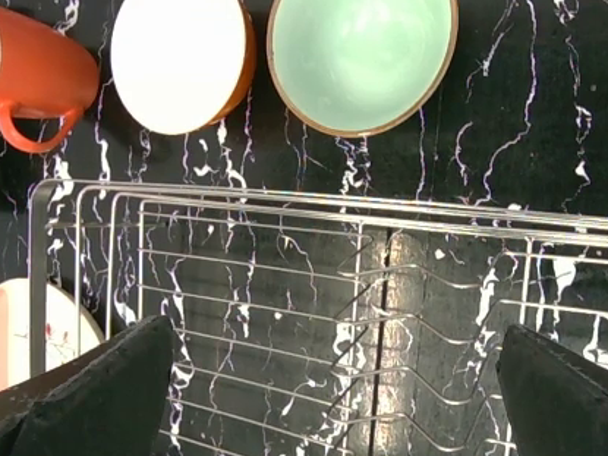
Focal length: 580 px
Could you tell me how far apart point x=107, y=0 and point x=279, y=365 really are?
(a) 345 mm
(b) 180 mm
a
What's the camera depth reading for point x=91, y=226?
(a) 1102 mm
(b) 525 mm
b
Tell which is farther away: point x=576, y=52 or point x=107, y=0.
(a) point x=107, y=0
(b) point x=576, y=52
a
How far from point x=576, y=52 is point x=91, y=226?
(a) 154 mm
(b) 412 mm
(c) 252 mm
b
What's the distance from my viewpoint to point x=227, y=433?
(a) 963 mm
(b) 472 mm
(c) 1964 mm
b
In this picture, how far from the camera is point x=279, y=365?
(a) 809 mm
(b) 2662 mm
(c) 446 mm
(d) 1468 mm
c
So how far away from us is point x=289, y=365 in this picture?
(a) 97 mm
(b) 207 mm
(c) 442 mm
c
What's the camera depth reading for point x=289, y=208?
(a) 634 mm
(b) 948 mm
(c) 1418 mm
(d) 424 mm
d
